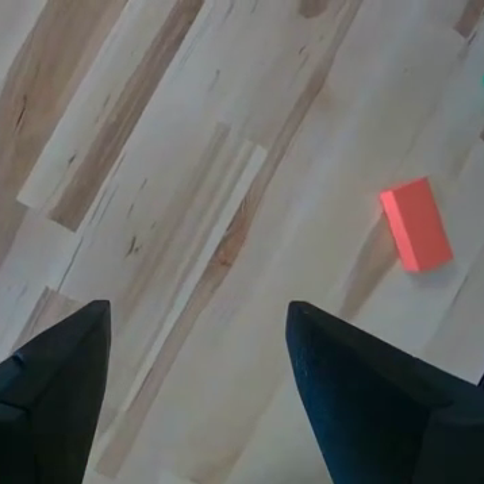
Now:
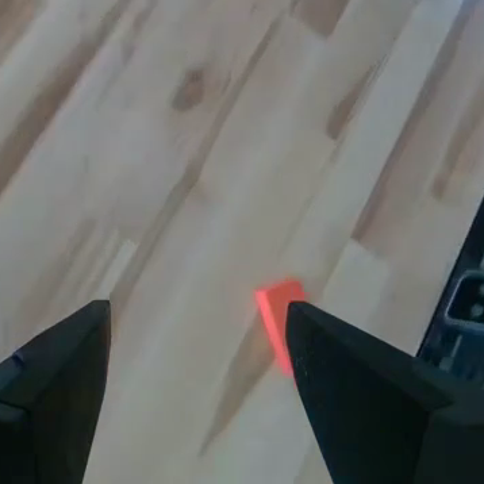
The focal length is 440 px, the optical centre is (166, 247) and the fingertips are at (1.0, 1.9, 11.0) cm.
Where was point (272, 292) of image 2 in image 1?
[398, 192]
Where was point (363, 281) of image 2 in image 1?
out of view
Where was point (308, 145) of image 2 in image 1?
[437, 43]
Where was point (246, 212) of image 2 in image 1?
[372, 116]
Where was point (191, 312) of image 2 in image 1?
[319, 214]
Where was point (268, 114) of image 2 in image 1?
[395, 13]
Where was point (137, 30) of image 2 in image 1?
out of view
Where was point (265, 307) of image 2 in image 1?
[391, 207]
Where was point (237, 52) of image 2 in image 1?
out of view
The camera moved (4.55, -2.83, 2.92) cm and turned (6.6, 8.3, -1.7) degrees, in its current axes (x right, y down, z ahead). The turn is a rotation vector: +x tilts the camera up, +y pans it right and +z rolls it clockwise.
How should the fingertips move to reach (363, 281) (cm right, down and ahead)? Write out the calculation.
In image 1: out of view, so can't triangulate
Depth by eye: about 32.7 cm
Right of the camera = (x - centre x) * depth / focal length = (363 - 166) * 32.7 / 440 = 14.6 cm
Down from the camera = (y - centre y) * depth / focal length = (281 - 247) * 32.7 / 440 = 2.5 cm
Offset = (right, down, depth) - fingertips = (14.6, 2.5, 32.7) - (1.0, 1.9, 11.0) = (13.6, 0.6, 21.7) cm
Would closing now pinch that exact spot? no
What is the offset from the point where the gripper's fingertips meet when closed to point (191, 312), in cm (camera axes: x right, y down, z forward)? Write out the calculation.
In image 1: (319, 214)
Lens distortion: small
Without the rotation = (319, 214) rotated by (-6.6, -8.3, 1.7) degrees = (250, 269)
Disparity in x = 250 - 191 = 59 px
Pixels from centre = 250 - 166 = 84 px
Depth = (focal length * move right - pixels from centre * move ahead) / disparity = (440 * 4.55 - 84 * 2.92) / 59 = (2002 - 245.28) / 59 = 1756.72 / 59 = 29.8 cm
Right of the camera = (x - centre x) * depth / focal length = (191 - 166) * 29.8 / 440 = 1.7 cm
Down from the camera = (y - centre y) * depth / focal length = (312 - 247) * 29.8 / 440 = 4.4 cm
Offset = (right, down, depth) - fingertips = (1.7, 4.4, 29.8) - (1.0, 1.9, 11.0) = (0.7, 2.5, 18.8) cm
Would closing now pinch that exact spot? no
